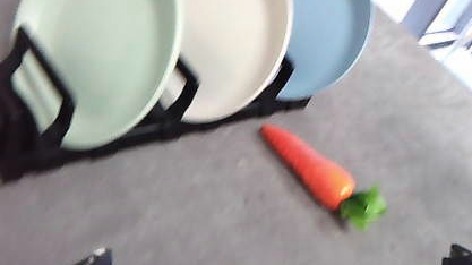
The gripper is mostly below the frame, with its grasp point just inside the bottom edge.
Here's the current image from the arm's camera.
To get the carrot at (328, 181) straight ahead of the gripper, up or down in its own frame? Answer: Go down.
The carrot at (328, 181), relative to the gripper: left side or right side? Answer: Pretty sure it's right.
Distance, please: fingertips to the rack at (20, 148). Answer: Around 38.1 cm to the rack at (20, 148).
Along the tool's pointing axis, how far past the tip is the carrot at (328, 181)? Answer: 41.7 cm along the approach axis.
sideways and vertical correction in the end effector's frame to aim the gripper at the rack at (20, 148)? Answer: You'd move 22.1 cm left and 7.3 cm down.
